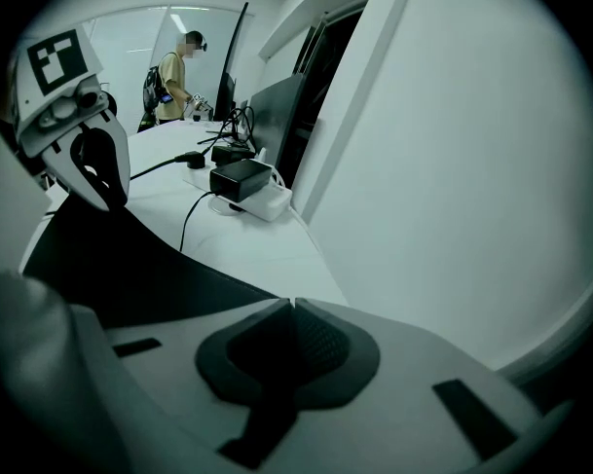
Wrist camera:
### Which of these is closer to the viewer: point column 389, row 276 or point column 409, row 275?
Point column 409, row 275 is nearer the lens.

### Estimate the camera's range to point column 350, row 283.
Estimated at 10.5 in.

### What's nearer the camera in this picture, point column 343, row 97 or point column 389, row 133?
Point column 389, row 133 is nearer.

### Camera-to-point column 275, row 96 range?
Depth: 12.1 in.

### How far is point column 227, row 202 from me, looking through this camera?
That's 9.1 in.

